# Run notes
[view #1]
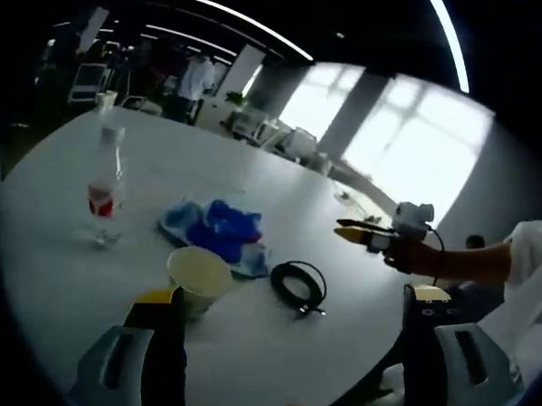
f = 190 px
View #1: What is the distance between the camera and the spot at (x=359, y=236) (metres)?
0.31
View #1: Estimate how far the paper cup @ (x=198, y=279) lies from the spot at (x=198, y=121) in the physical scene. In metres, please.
3.13
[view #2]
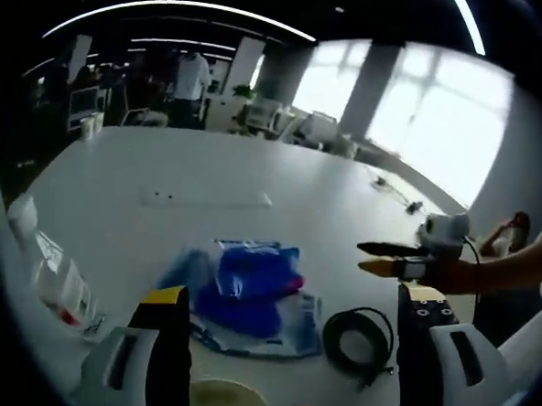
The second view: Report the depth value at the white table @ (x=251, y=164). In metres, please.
0.66
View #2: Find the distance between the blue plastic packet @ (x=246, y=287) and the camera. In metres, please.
0.24
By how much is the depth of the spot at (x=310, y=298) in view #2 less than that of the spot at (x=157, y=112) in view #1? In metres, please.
1.81
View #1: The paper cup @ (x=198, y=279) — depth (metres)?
0.19
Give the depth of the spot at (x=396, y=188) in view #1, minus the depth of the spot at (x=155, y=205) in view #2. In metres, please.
1.74
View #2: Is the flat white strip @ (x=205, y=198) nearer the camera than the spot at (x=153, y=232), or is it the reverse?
spot at (x=153, y=232)
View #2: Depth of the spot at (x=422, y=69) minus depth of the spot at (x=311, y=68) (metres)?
-1.96
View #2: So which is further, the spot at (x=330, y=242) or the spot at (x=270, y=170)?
spot at (x=270, y=170)
